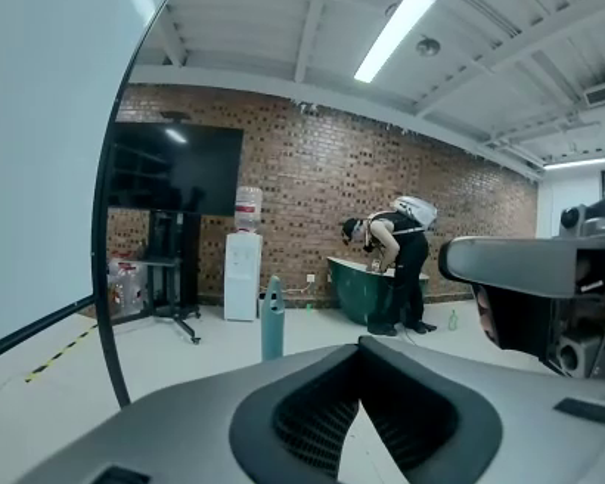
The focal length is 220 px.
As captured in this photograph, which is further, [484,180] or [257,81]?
[484,180]

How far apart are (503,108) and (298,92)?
274.6 cm

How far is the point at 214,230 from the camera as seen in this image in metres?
2.409

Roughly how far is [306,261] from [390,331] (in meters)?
1.182

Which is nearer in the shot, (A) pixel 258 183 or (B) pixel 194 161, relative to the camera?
(B) pixel 194 161

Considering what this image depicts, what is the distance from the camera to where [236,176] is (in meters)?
1.720

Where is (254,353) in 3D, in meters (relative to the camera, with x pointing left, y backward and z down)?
(0.385, -1.634, 0.837)

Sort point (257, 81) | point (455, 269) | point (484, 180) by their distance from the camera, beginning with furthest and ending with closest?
1. point (484, 180)
2. point (257, 81)
3. point (455, 269)

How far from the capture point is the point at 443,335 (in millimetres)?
1860

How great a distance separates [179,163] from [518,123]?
167.32 inches

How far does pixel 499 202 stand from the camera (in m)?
2.927

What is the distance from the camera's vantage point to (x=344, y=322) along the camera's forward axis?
224.8 centimetres

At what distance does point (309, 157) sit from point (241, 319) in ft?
6.080

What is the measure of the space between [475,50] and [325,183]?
7.067 feet

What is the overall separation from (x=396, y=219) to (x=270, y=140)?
1.608 meters

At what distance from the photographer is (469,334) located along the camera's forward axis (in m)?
1.809

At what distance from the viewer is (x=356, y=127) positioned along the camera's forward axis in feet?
8.119

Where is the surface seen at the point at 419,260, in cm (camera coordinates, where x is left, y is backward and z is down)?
(-102.7, -178.5, 17.4)

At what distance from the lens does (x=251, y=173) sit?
2.395 meters

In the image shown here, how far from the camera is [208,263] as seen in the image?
95.79 inches

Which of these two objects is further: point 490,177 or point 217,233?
point 490,177

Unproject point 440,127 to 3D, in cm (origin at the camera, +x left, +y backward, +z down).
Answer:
(-194.7, -259.9, -170.0)

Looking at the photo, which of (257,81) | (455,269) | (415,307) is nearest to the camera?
(455,269)
